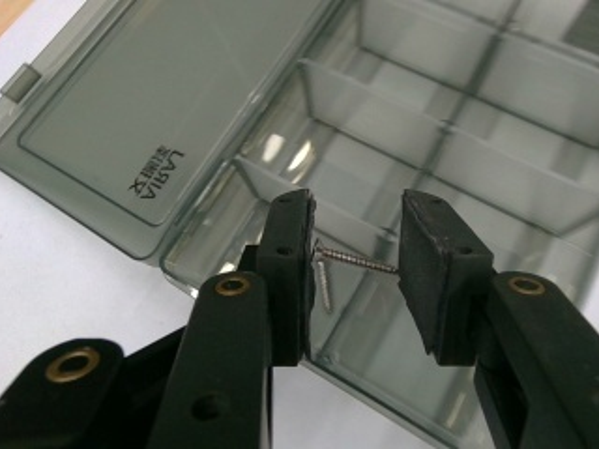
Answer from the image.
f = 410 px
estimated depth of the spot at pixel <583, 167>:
17.5 cm.
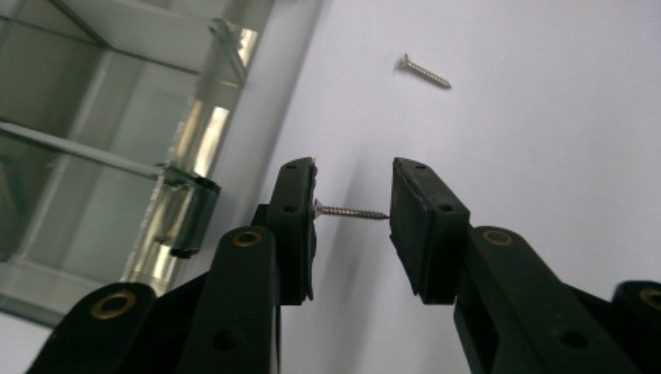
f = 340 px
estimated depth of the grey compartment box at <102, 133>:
13.9 cm.
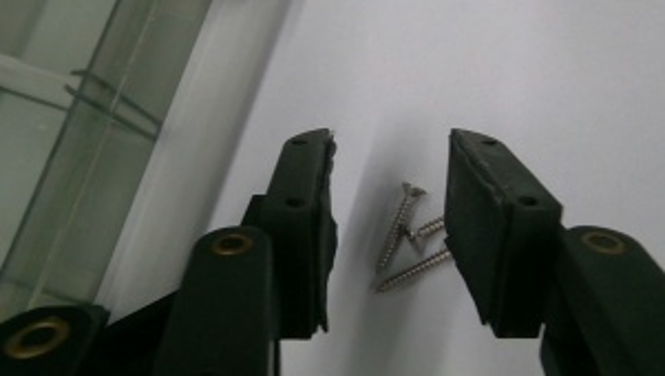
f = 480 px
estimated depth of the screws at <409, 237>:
12.3 cm.
